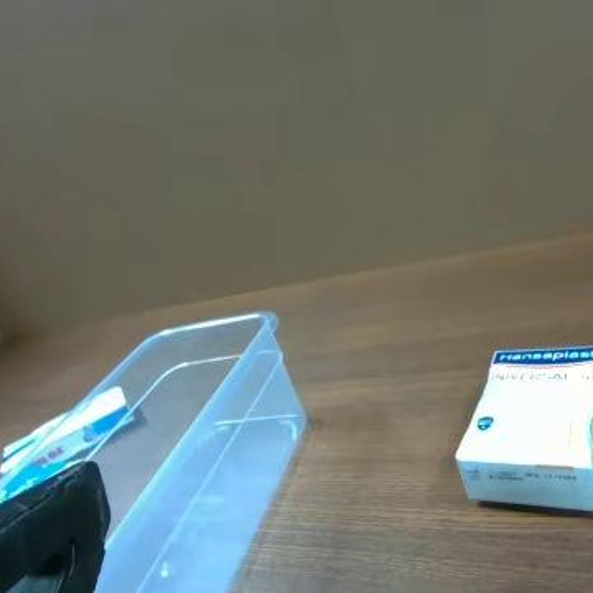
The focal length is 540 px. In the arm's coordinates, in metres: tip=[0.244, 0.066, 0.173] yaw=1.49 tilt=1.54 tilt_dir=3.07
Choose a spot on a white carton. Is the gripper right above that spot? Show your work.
White carton: pixel (539, 424)
Spot straight below the gripper: below the picture
Gap right in the picture ≈ 0.048 m
Gap up in the picture ≈ 0.166 m
Picture right, in the arm's axes = (cos(yaw), sin(yaw)) = (cos(1.49), sin(1.49)) = (0.081, 0.997)
Picture up, in the arm's axes = (-sin(yaw), cos(yaw)) = (-0.997, 0.081)
Move = gap right × picture right + gap up × picture up = 0.048 × (0.081, 0.997) + 0.166 × (-0.997, 0.081) = (-0.162, 0.061) m
Target = tip + move = (0.244, 0.066) + (-0.162, 0.061) = (0.082, 0.127) m
Distance to move = √((-0.162)² + 0.061²) = 0.173 m
Lined up (within 0.02 m)? 0.173 ≥ 0.02, so no
